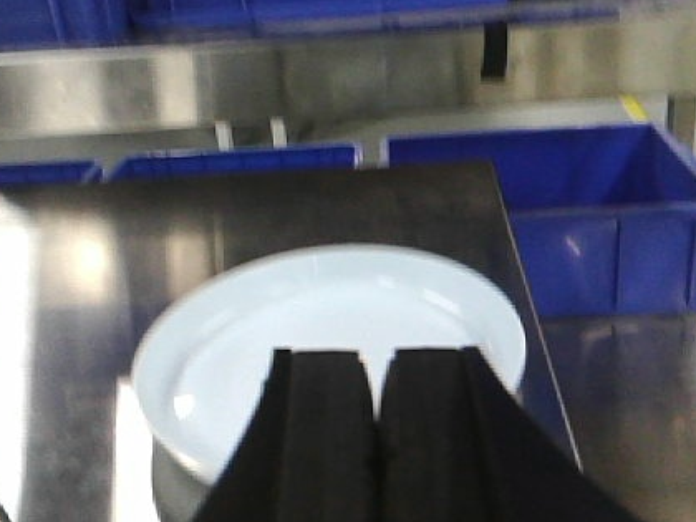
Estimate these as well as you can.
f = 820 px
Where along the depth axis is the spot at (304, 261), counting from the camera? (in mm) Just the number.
477
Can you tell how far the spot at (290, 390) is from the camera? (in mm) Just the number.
107
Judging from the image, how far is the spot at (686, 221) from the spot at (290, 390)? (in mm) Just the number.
1028
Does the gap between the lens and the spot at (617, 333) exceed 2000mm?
No
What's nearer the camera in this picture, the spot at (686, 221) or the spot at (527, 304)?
spot at (527, 304)
